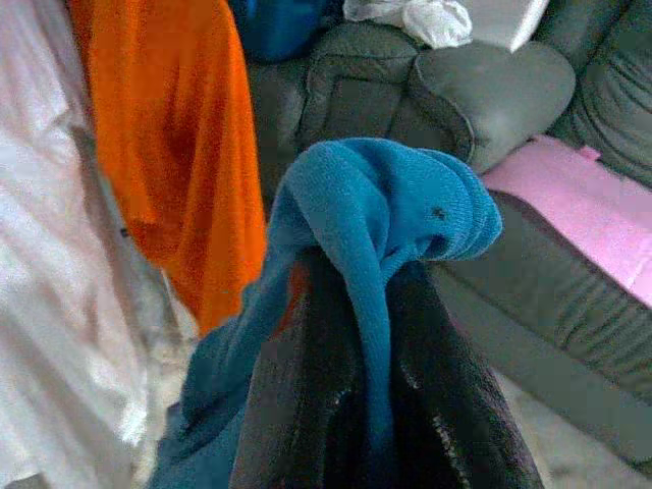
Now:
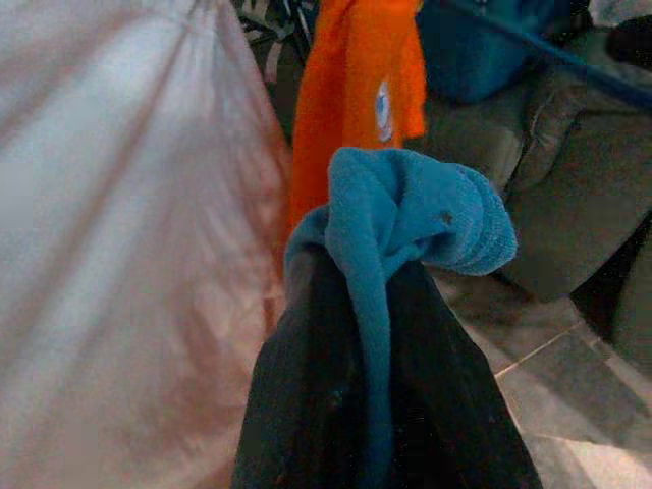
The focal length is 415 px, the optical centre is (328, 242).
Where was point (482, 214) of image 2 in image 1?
on the gripper
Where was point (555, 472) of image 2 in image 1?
hidden
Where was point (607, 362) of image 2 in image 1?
hidden
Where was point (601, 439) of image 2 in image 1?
hidden
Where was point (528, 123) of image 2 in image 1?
[305, 82]
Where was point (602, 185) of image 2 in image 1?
[354, 133]
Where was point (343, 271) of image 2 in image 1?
on the gripper
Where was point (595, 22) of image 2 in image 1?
[346, 18]
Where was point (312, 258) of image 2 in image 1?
on the gripper
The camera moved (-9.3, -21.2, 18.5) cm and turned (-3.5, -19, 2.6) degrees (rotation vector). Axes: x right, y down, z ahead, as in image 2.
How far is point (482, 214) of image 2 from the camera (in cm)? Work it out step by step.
Match in image 1: it moves with the camera, so can't triangulate
Estimated depth ≈ 8.7 cm
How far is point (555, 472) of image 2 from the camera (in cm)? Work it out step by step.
Match in image 1: hidden, so can't triangulate
Estimated depth ≈ 70.3 cm
